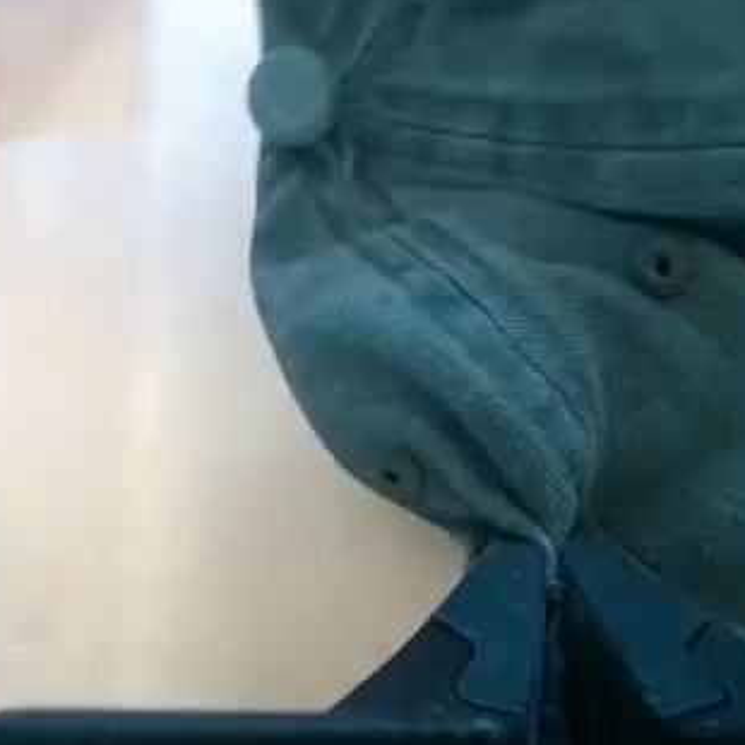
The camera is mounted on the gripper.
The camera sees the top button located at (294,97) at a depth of 12.6 cm.
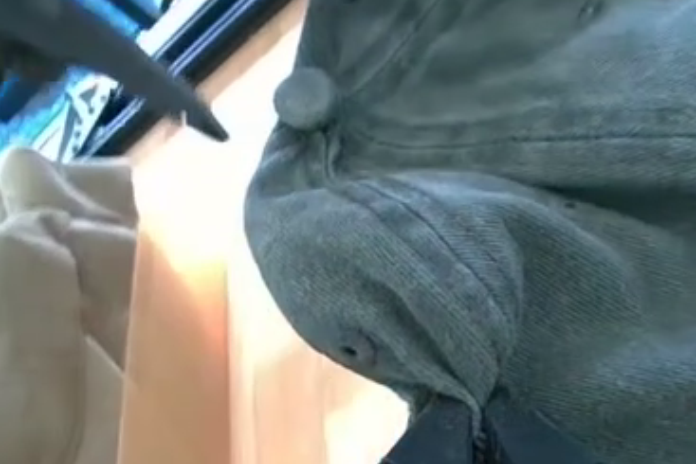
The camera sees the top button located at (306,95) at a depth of 13.1 cm.
